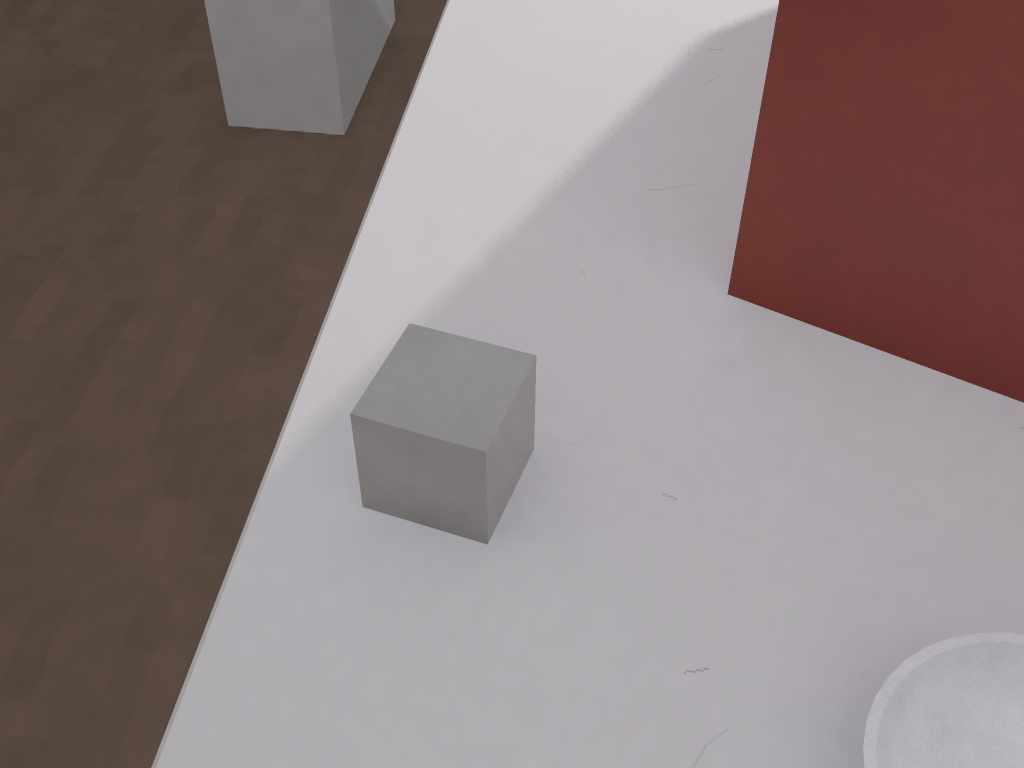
the point at (923,743) depth value - 30.1 cm.
the cube at (445,431) depth value - 33.0 cm.
the point at (732,187) depth value - 48.8 cm.
the point at (806,127) depth value - 37.8 cm.
the point at (345,394) depth value - 40.0 cm.
the point at (113,381) depth value - 155.2 cm.
the point at (345,394) to the point at (330,397) straight line - 0.5 cm.
distance the cube at (445,431) to the point at (732,187) - 21.7 cm.
